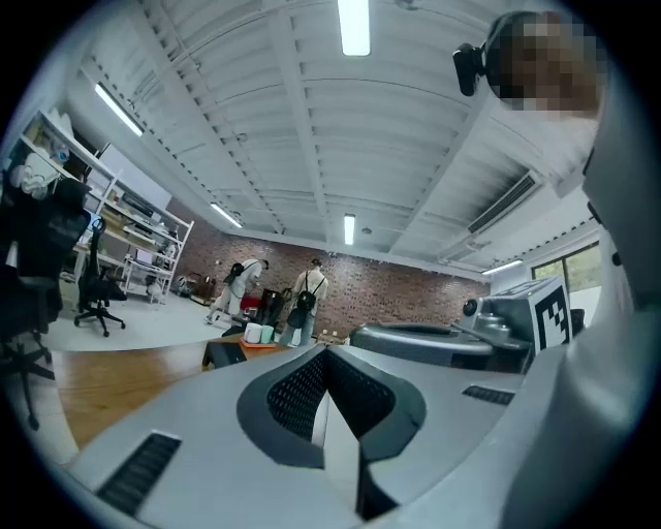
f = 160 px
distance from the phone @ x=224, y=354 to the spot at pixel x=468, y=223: 351 centimetres
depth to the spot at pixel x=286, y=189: 264 centimetres
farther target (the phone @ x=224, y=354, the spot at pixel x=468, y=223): the spot at pixel x=468, y=223
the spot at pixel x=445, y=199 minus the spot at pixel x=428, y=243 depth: -126 centimetres
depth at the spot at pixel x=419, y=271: 371 centimetres
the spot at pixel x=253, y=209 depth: 349 centimetres
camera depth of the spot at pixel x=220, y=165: 215 centimetres
